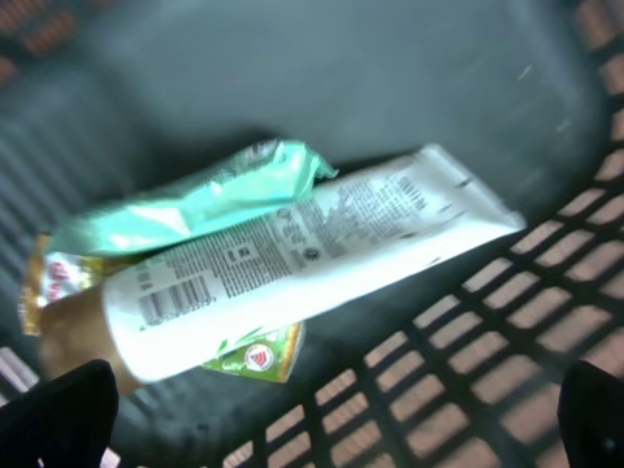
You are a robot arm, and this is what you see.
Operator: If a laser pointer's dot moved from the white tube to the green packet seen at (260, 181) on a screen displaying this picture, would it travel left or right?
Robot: left
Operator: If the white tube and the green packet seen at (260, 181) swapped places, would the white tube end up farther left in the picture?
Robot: yes
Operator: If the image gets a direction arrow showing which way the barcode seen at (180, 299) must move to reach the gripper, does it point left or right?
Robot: right
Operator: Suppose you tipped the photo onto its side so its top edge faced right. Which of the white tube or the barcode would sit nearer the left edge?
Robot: the barcode
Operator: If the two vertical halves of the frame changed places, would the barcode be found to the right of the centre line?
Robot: yes
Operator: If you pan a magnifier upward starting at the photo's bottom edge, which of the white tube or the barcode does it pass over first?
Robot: the barcode
